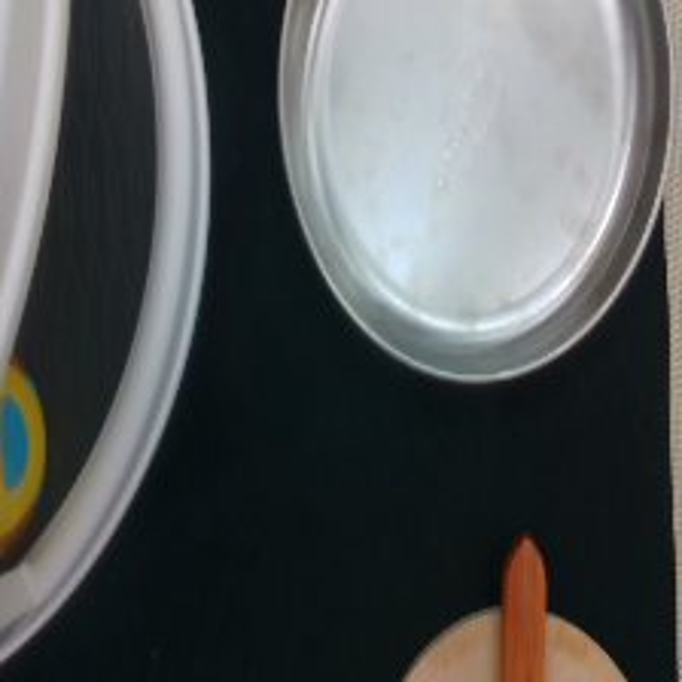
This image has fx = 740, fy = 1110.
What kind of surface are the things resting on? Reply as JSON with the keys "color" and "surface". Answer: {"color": "black", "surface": "flat, dark surface"}
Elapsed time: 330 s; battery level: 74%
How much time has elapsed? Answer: The elapsed time is 330 s.
Camera distance of the spot at (147, 458), in meters? Leave out the unit. Answer: 0.309
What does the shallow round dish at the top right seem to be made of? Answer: It seems to be made of shiny metal.
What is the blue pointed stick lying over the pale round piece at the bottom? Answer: The stick is reddish-brown, not blue.
